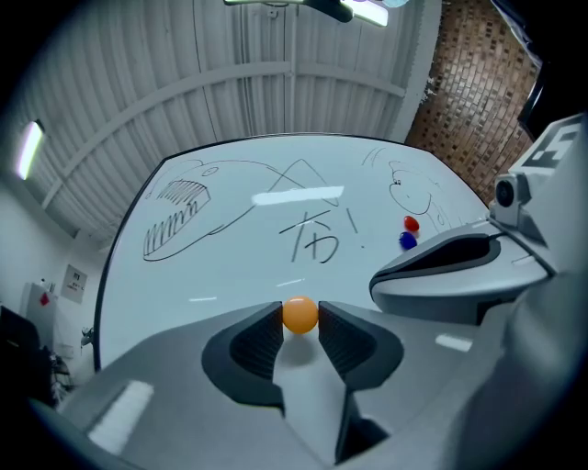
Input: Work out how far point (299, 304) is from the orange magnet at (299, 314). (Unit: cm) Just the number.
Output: 1
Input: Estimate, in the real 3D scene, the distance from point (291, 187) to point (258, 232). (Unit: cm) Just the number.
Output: 10
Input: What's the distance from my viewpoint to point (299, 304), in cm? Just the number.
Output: 11
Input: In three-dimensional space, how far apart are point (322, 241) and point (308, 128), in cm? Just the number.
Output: 166
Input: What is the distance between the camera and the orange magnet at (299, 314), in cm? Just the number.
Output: 11
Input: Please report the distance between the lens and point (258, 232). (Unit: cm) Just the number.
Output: 17
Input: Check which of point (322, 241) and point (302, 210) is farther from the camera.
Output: point (302, 210)
